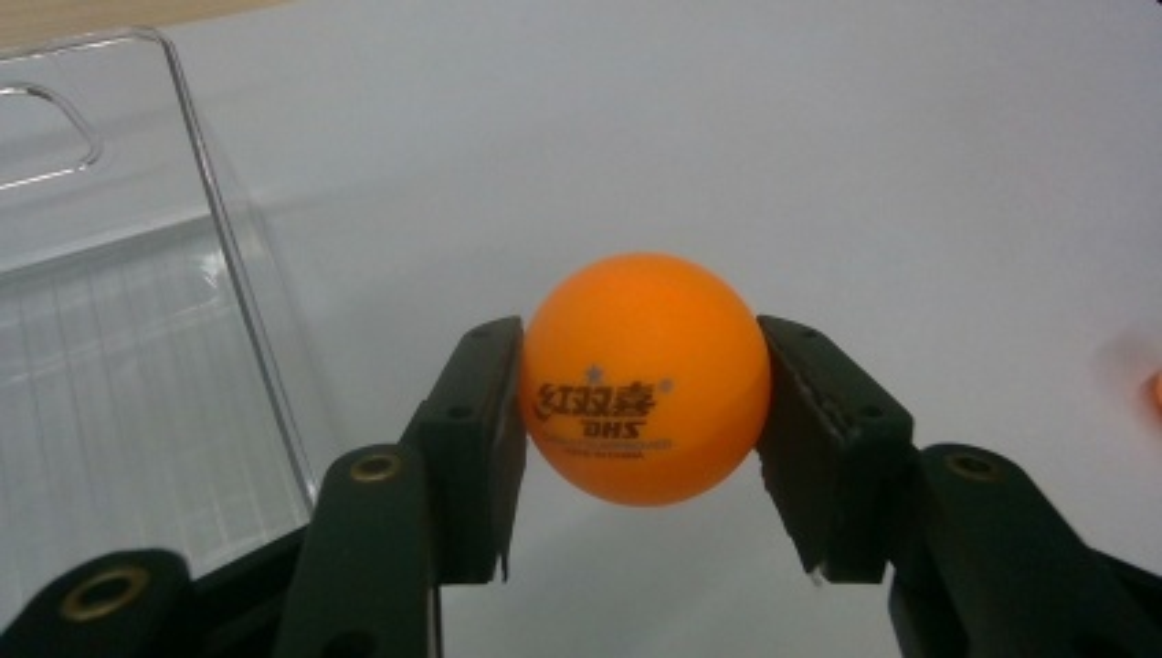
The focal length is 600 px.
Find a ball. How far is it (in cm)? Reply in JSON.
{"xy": [639, 376], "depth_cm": 6.9}
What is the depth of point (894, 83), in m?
0.320
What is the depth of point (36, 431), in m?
0.189
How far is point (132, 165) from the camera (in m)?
0.236
